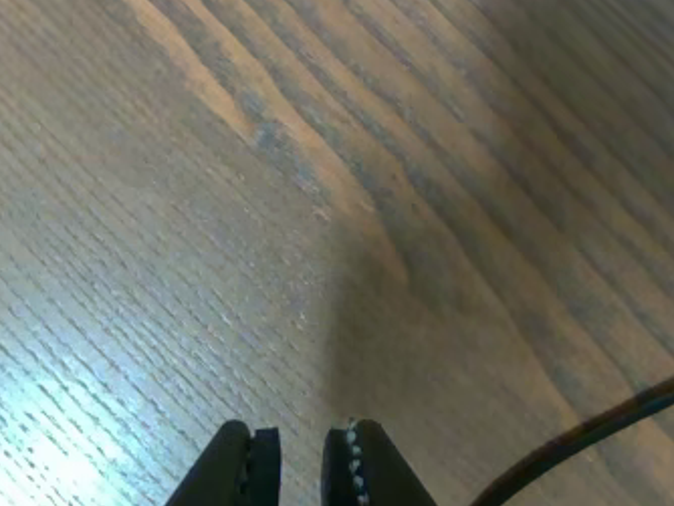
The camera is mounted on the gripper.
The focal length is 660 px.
wrist cam up-down from the gripper's centerline to the wood grain located at (x=162, y=148) (centimeters; positive means down) = -0.9
TCP lateral offset to the wood grain located at (x=162, y=148) (centimeters; use signs: + is left) = +4.0
measured depth of the wood grain located at (x=162, y=148) (centimeters) = 19.0
